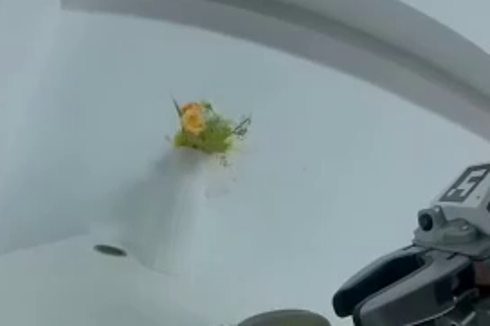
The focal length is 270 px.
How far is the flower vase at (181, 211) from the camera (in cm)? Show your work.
Physical size ~ 10.5 cm
Endpoints: (151, 202), (202, 218)
Apparent size = sqrt((202 - 151)**2 + (218 - 202)**2) = 53 px
Depth = focal length * physical size / apparent size = 270 * 10.5 / 53 = 53.5 cm
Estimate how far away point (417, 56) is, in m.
0.683
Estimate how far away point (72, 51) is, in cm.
63.1
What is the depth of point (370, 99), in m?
0.666
